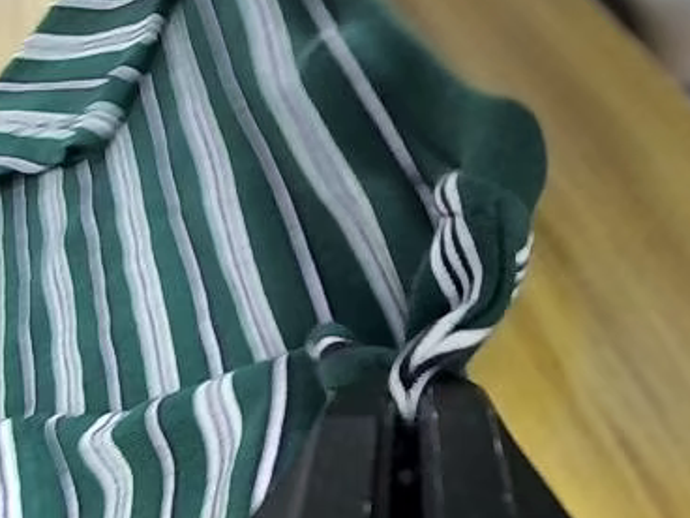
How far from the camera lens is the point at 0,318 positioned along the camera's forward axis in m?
0.214

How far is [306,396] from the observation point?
0.124 metres

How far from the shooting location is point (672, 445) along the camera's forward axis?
0.335 ft

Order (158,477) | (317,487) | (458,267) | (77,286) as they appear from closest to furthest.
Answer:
(317,487) → (458,267) → (158,477) → (77,286)

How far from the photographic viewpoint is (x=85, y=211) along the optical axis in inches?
8.35

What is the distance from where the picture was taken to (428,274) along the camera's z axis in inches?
4.21

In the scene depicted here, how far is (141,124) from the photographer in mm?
215

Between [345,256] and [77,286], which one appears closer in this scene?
[345,256]

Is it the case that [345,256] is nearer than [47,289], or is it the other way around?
[345,256]

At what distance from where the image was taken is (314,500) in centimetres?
6.1

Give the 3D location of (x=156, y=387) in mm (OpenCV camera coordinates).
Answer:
(-50, 34, 153)

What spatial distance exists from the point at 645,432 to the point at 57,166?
0.222 m

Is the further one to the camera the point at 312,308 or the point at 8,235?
the point at 8,235

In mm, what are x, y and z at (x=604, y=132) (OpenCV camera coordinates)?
(61, -30, 133)

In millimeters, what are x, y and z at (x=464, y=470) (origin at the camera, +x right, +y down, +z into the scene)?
(14, 24, 63)

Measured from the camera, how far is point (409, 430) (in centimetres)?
7.6

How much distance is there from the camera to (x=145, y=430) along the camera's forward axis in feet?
0.485

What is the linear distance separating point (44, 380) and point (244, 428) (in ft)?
0.287

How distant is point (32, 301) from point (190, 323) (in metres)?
0.083

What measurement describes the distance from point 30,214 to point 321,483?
0.680 feet

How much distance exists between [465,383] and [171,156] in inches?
5.78

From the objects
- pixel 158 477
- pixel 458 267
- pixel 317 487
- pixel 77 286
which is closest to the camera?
pixel 317 487

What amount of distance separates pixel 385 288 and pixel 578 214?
1.90 inches
